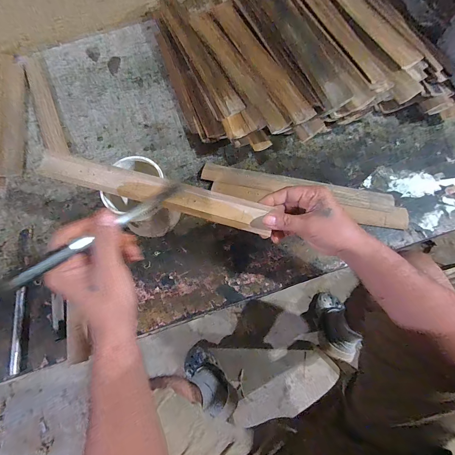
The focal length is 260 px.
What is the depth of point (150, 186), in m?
0.374
